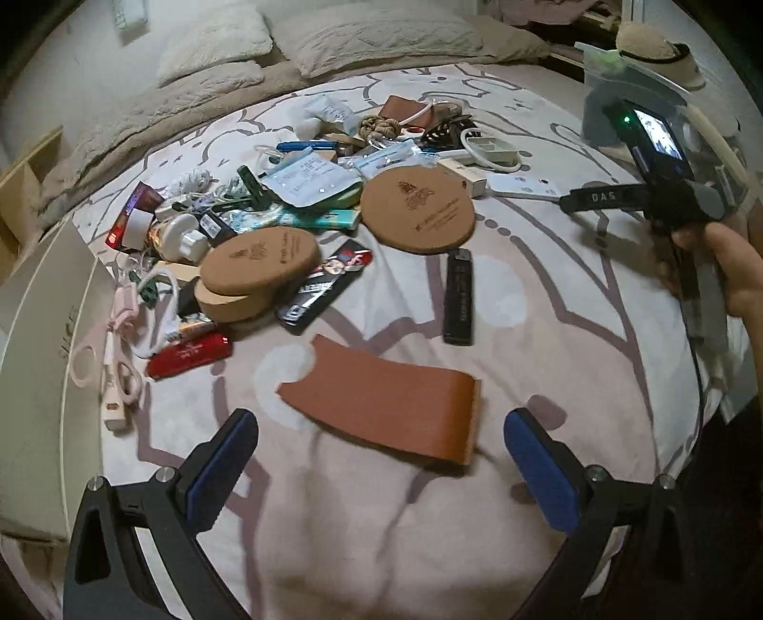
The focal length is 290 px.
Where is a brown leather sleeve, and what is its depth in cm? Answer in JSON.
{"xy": [422, 409], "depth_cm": 13.6}
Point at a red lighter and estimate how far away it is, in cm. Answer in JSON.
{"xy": [173, 360], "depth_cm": 18.2}
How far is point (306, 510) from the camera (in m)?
0.128
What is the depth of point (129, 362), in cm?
18.2
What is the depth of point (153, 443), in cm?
15.3
